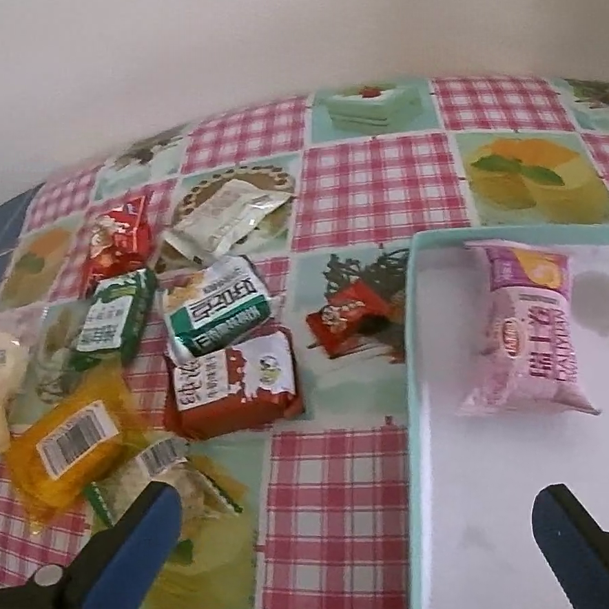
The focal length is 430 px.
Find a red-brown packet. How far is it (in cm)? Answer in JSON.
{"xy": [260, 393], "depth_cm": 20.1}
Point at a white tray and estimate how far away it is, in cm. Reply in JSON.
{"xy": [492, 607], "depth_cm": 15.4}
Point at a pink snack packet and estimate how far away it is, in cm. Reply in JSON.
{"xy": [527, 358], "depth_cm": 17.2}
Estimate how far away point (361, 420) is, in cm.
21.2
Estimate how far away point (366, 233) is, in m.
0.275
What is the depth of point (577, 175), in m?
0.273
